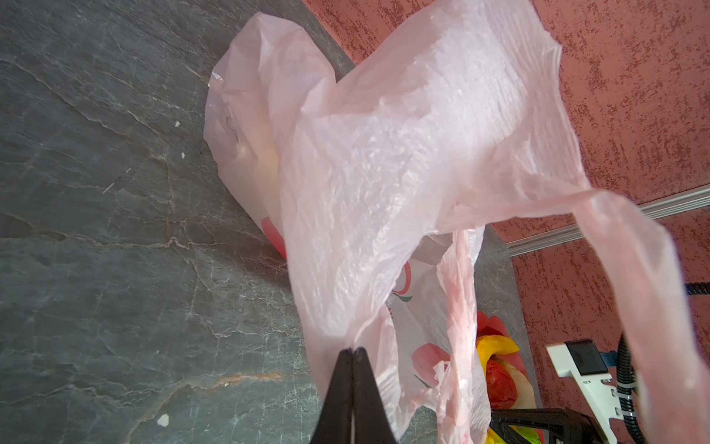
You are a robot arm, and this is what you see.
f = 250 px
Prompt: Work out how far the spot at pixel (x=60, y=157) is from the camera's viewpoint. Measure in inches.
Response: 6.4 in.

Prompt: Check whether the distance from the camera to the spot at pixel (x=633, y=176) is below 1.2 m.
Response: Yep.

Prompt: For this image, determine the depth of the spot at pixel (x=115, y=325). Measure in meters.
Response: 0.155 m.

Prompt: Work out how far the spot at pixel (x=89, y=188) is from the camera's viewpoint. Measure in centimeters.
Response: 16.8 cm.

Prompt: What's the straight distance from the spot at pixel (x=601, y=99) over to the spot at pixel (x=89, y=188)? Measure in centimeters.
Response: 78.1 cm.

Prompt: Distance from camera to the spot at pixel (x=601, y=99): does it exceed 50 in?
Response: Nope.

